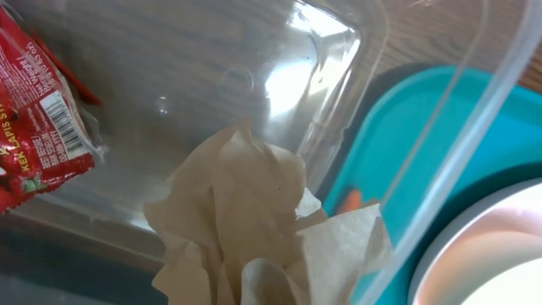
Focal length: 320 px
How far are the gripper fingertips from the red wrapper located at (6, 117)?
Close to 15 centimetres.
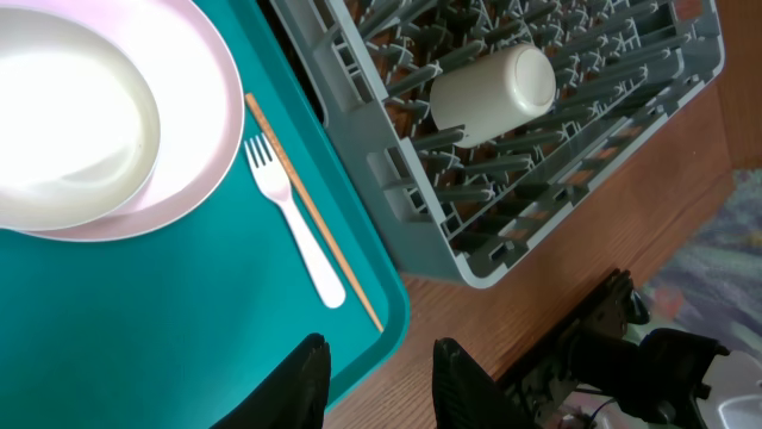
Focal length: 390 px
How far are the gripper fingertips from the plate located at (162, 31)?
Close to 29 centimetres.
